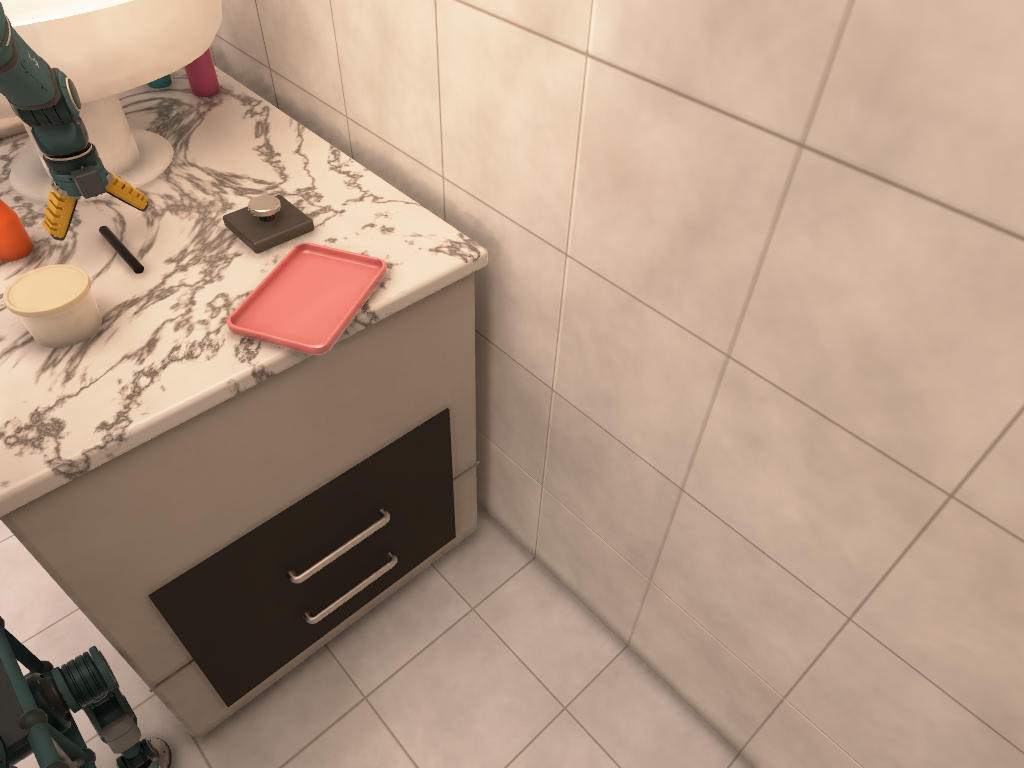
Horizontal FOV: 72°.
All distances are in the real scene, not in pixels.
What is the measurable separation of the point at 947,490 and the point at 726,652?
63.0 cm

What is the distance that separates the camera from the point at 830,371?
82.2 centimetres

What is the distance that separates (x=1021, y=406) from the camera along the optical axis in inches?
26.69

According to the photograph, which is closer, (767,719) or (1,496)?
(1,496)

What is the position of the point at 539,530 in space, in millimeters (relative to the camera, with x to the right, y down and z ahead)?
(64, 341, 1630)

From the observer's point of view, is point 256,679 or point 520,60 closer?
point 520,60

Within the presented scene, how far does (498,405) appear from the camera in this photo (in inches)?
58.43

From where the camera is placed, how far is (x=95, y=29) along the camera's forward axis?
1.017 m

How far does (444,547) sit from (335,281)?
831mm

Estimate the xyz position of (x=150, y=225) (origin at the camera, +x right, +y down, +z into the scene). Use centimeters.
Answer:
(-60.9, -26.7, 118.0)

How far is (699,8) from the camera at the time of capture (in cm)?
72.8

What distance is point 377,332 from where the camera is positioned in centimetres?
110.7

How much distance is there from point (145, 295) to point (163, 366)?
16.9 centimetres

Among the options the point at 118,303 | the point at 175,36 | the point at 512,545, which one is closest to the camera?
the point at 118,303

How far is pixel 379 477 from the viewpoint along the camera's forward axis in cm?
132.4

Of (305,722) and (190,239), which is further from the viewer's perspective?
(305,722)

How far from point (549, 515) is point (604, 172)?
0.843 meters

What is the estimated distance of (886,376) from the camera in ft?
2.528

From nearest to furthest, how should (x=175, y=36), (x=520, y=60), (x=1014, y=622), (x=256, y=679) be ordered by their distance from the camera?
(x=1014, y=622) < (x=520, y=60) < (x=175, y=36) < (x=256, y=679)

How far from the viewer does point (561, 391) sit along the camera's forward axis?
127.5cm

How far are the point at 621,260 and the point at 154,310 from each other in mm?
685

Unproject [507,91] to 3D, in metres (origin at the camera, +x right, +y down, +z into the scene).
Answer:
(-0.006, -0.418, 1.003)

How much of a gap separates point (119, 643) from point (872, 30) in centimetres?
126.6
